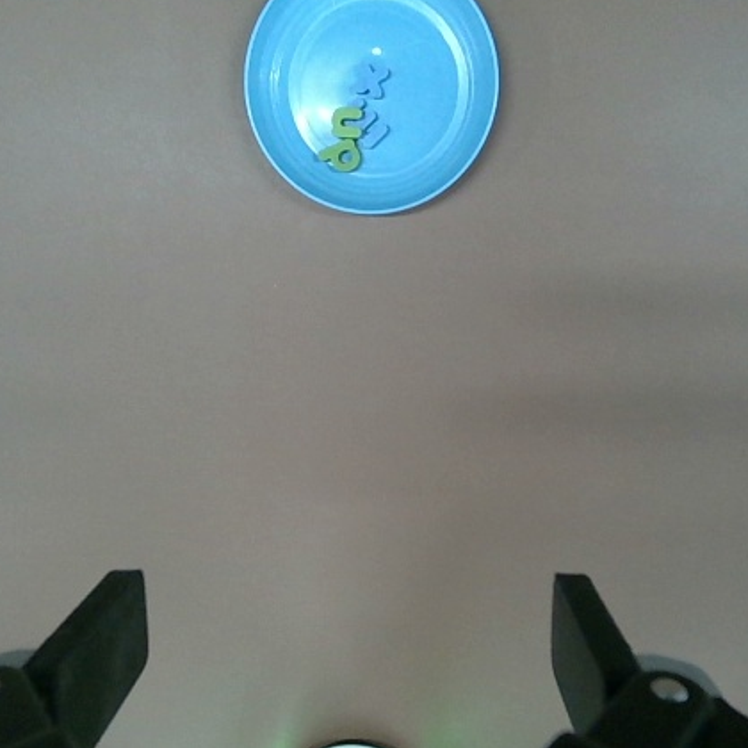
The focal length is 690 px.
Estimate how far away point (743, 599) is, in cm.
64.0
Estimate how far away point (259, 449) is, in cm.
62.7
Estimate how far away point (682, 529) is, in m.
0.628
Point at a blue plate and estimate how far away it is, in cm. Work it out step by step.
Pixel: (373, 54)
Endpoints: (244, 80), (497, 80)
Span in the image = 497 - 244 = 253 px
Actual span ≈ 19.8 cm
Distance = focal length * actual span / span in the image = 690 * 19.8 / 253 = 54.0 cm
